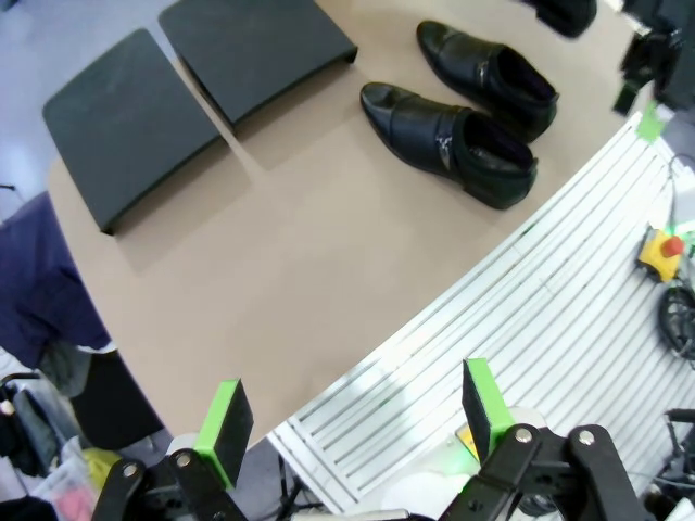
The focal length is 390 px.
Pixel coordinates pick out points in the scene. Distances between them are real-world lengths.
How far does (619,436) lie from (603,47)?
0.774 metres

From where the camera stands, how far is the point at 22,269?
29.34 inches

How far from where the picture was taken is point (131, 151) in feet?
1.534

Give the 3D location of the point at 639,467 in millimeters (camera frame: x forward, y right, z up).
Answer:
(562, 574, -401)

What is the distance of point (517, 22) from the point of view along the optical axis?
23.88 inches

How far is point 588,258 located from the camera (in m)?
0.652

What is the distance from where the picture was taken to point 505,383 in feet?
2.005

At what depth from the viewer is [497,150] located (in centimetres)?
47.9

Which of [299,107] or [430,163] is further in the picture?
[299,107]

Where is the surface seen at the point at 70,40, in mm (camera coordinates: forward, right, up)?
(1788, -1836, 1475)

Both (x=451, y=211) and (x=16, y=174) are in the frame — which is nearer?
(x=451, y=211)

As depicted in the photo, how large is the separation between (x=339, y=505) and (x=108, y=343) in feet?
2.809

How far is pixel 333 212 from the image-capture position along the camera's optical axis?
529 millimetres

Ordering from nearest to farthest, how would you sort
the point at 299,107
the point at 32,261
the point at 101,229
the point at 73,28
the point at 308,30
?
the point at 101,229 < the point at 308,30 < the point at 299,107 < the point at 32,261 < the point at 73,28

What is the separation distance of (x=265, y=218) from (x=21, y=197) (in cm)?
199.6

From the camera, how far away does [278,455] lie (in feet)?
4.272

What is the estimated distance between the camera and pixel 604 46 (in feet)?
1.976

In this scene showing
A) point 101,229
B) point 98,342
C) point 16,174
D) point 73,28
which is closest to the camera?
point 101,229

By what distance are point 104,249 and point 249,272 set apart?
0.796 feet

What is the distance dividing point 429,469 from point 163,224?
0.563 meters

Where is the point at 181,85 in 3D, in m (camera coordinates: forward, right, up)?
(0.477, -0.237, 0.253)

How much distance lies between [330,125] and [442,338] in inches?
14.88

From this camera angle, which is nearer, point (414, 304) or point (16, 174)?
point (414, 304)
